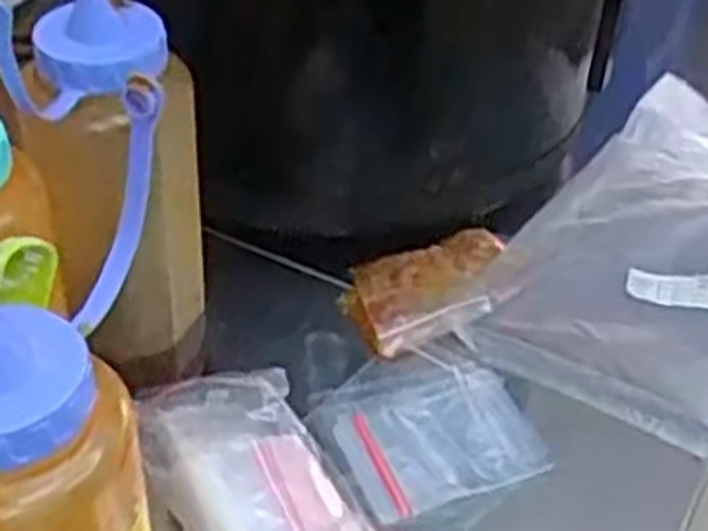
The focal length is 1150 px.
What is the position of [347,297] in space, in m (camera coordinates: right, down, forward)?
(-0.004, 0.020, 0.702)

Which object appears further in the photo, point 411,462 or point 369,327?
point 369,327

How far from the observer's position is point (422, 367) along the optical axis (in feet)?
2.161

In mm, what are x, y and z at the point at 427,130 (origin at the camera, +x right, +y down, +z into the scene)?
(50, -93, 790)

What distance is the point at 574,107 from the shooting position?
0.817 m

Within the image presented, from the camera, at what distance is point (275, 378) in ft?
2.049

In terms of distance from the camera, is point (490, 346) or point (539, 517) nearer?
point (539, 517)

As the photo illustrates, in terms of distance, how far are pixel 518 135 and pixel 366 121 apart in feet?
0.353

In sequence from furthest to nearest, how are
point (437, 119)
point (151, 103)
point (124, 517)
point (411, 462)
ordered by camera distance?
point (437, 119), point (411, 462), point (124, 517), point (151, 103)

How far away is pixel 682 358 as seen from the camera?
656 mm

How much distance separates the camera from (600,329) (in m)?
0.676

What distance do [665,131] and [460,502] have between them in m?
0.363

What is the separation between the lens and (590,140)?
0.813 m

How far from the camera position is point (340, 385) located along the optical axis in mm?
652

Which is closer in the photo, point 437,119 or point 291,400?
point 291,400

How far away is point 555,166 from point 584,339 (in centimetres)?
18.1

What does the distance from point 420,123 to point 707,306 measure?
8.95 inches

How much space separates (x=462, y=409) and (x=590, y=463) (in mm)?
76

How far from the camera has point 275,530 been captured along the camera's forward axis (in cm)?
54.6

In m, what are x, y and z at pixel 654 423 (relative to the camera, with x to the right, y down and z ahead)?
(0.167, 0.088, 0.635)

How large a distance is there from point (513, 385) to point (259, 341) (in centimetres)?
15.5

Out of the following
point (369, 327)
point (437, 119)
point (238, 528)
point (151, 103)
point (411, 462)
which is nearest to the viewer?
point (151, 103)

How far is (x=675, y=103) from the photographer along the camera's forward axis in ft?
2.782
